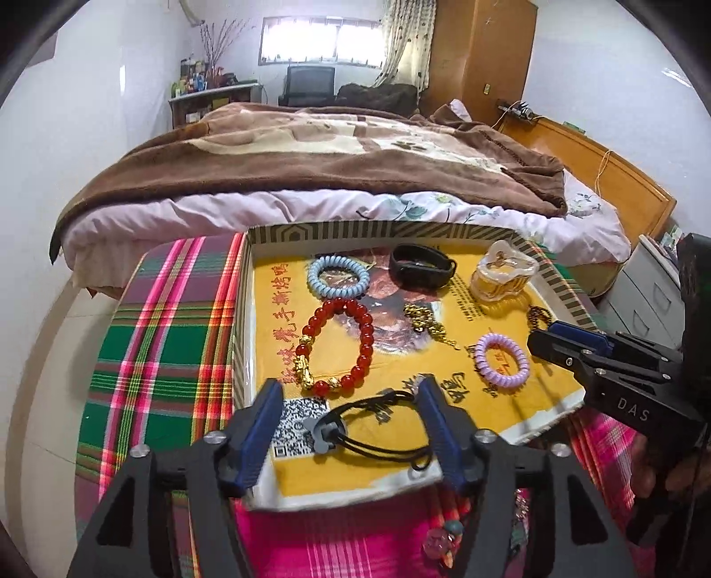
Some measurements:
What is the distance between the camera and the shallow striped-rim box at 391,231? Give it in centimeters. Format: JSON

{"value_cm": 27.3}

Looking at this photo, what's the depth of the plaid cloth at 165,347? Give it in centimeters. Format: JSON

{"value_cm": 17.7}

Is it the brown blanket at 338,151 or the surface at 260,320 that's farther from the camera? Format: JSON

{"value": "brown blanket at 338,151"}

